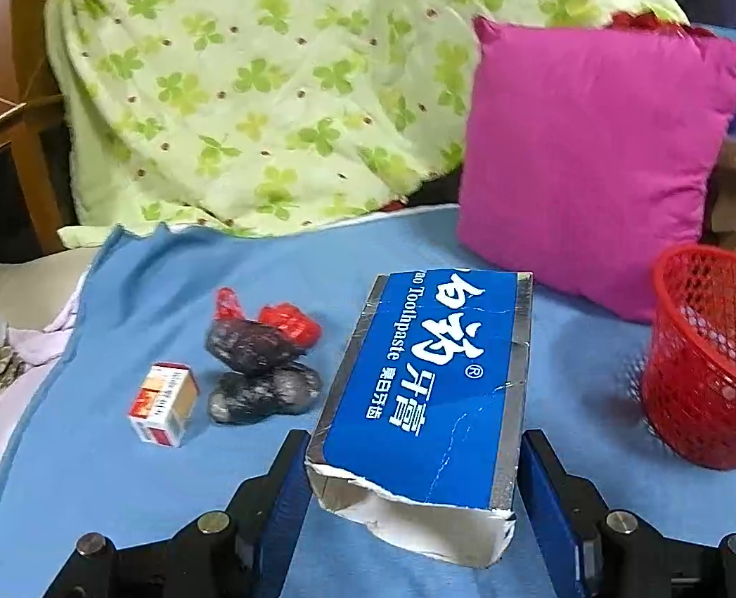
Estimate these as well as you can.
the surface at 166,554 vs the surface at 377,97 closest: surface at 166,554
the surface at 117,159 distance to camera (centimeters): 96
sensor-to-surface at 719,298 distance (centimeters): 38
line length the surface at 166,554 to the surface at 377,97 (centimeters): 107
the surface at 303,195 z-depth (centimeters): 96
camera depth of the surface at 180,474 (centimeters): 37
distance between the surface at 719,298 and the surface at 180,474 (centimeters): 62
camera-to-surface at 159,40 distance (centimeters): 86
